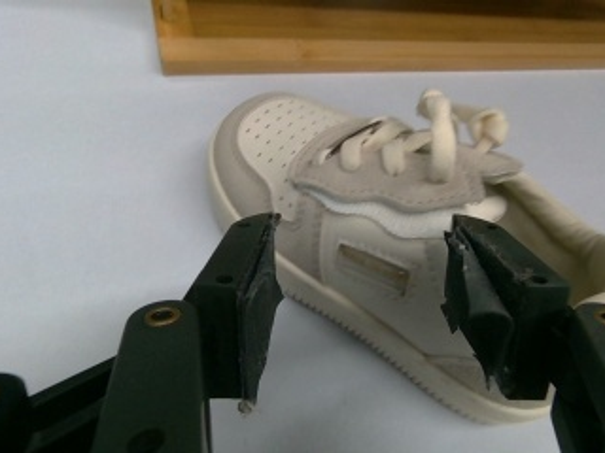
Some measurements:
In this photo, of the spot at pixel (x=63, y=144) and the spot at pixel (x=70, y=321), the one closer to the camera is the spot at pixel (x=70, y=321).
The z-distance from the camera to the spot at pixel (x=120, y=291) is 0.15 m.
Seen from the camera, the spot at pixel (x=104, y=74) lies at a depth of 0.22 m.
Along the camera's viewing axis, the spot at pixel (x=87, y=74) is 0.21 m out.
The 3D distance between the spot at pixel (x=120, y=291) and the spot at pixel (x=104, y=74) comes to 0.12 m.
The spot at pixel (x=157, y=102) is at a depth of 0.21 m.
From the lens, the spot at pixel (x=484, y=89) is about 0.27 m away.
